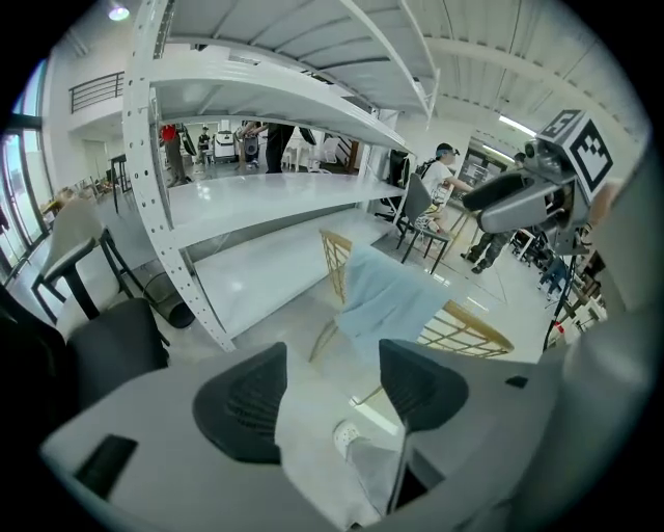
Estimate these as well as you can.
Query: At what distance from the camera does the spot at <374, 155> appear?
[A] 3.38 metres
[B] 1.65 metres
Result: B
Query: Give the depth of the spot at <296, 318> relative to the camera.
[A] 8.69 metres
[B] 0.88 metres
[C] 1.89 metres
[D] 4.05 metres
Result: B
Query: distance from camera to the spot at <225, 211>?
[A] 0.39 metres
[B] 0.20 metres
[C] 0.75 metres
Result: A
